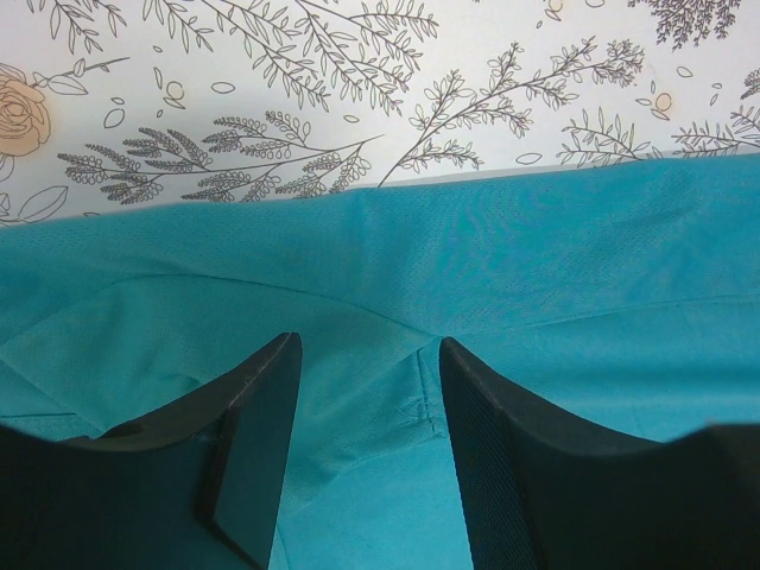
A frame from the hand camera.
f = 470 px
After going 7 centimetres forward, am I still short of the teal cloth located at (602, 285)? no
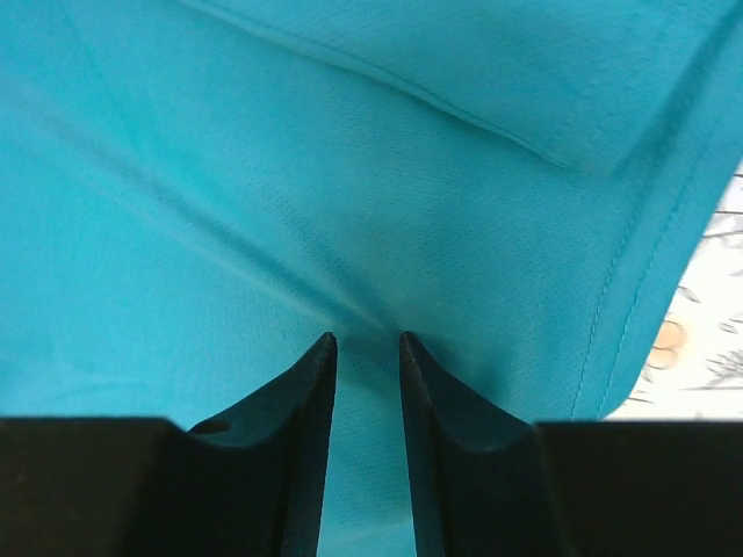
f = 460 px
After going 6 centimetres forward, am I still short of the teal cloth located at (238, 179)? no
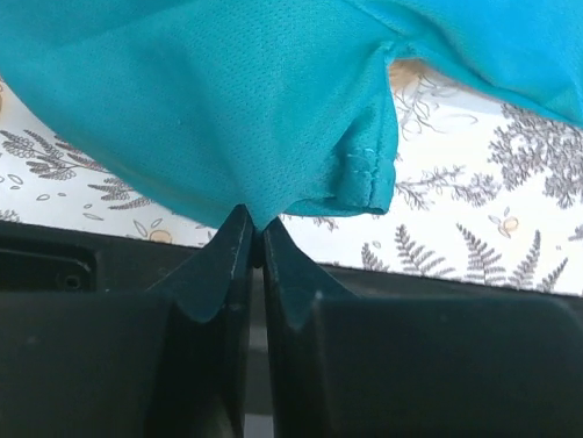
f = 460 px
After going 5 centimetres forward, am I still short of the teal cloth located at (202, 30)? no
